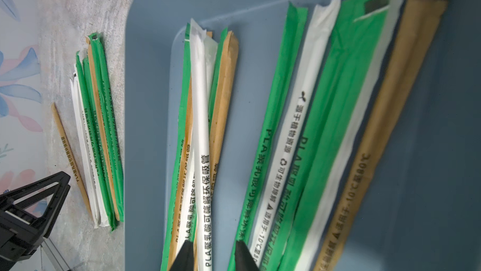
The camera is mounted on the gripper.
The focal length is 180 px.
Q: How far sideways must you move the gripper to be aligned with the single tan straw at (70, 161), in millimetres?
A: left: 265
Q: How far would the fingers have to move in a straight line to touch the slate-blue storage box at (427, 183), in millimetres? Digits only.
A: 105
Q: sideways move needed to align with the white printed straw at (204, 183), in millimetres?
A: left: 12
Q: How far is the white printed straw at (204, 183) displaced vertically from the end effector's aim, in the end effector frame, in millimetres?
A: up: 5
Q: Depth to the single tan straw at (70, 161), please. [millimetres] Digits only.
A: 316
